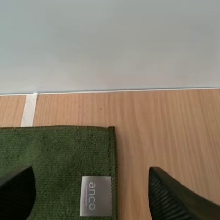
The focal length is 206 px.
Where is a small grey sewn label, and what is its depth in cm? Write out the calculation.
Location: (96, 195)
Edge pixels: (96, 175), (96, 216)
Span in the image = 216 - 175 = 41 px
Actual span ~ 3.2 cm
Distance from the camera = focal length * actual span / span in the image = 206 * 3.2 / 41 = 16.1 cm
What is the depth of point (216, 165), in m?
0.175
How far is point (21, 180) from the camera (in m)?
0.103
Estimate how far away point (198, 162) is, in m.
0.178
